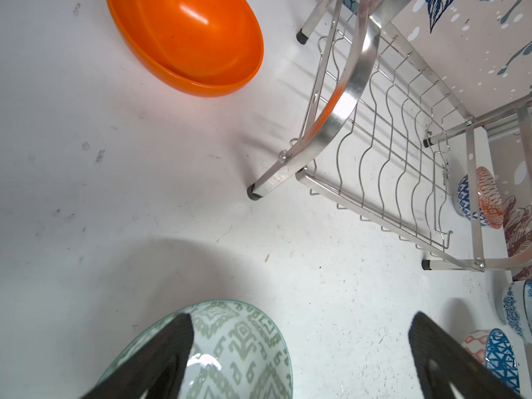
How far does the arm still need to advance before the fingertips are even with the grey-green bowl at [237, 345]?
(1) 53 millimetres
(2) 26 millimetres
1
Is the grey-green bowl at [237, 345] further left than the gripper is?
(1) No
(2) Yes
2
